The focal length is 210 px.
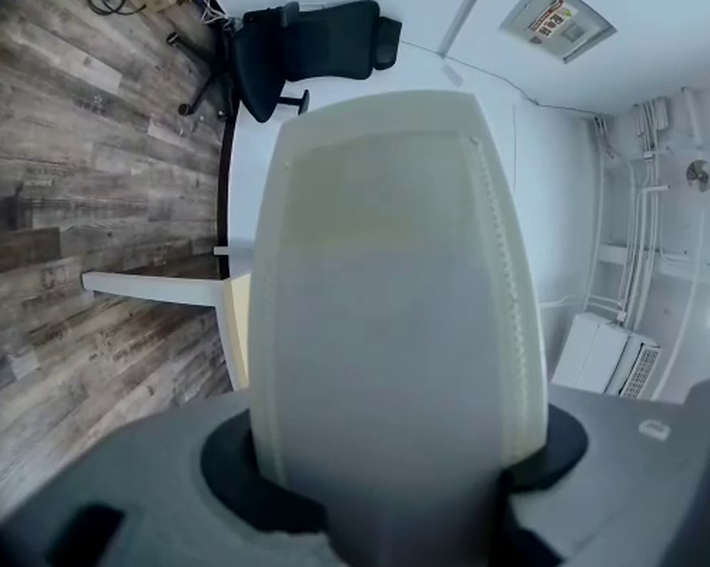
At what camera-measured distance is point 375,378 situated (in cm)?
6.9

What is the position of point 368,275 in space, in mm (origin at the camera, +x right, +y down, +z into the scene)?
(5, -3, 73)

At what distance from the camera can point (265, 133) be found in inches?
50.02

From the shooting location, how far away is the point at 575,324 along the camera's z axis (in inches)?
51.09

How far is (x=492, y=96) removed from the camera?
1109 millimetres

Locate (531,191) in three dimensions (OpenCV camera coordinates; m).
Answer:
(1.383, -0.736, 1.276)

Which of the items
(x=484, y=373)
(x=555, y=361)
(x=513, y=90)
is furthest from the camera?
(x=555, y=361)

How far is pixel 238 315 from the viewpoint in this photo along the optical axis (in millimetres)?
456

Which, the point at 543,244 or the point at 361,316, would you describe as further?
the point at 543,244

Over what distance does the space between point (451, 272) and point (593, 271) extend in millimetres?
2437

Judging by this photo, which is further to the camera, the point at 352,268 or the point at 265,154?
the point at 265,154

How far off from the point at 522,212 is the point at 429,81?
1.250 m

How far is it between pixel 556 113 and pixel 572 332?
6.675ft

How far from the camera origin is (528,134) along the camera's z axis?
116.2cm

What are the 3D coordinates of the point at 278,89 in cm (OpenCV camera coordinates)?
(-52.9, -119.3, 104.9)

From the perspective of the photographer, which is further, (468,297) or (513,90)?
(513,90)

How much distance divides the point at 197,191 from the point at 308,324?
5.071 ft

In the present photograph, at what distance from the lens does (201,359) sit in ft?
4.092

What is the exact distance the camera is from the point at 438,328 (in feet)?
0.214

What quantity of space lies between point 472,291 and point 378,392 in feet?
0.151

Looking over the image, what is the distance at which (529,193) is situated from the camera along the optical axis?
50.42 inches

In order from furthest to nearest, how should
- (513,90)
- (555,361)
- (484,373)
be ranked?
(555,361) → (513,90) → (484,373)
